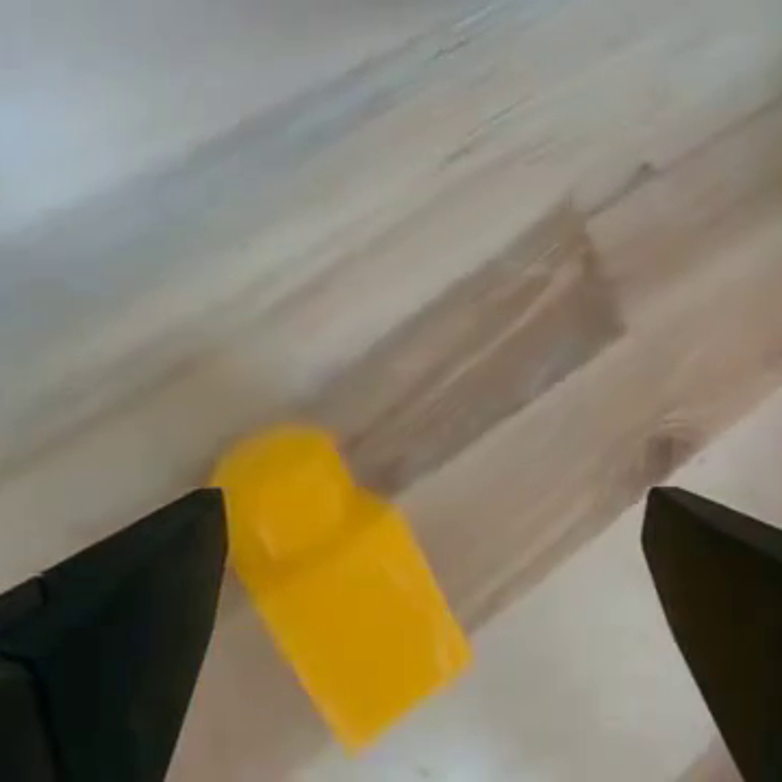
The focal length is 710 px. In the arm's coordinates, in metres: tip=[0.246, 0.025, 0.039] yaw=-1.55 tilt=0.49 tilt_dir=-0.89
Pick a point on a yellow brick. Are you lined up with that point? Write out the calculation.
Yellow brick: at (335, 578)
Where the gripper would land: (375, 488)
Gap right in the picture ≈ -0.010 m
Gap up in the picture ≈ -0.016 m
Picture right, in the arm's axes = (cos(yaw), sin(yaw)) = (cos(-1.55), sin(-1.55)) = (0.021, -1.000)
Picture up, in the arm's axes = (-sin(yaw), cos(yaw)) = (1.000, 0.021)
Move = gap right × picture right + gap up × picture up = -0.010 × (0.021, -1.000) + (-0.016) × (1.000, 0.021) = (-0.016, 0.010) m
New position = tip + move = (0.246, 0.025) + (-0.016, 0.010) = (0.230, 0.035) m
Distance to move = √((-0.016)² + 0.010²) = 0.019 m
Lined up (within 0.02 m)? 0.019 < 0.02, so yes
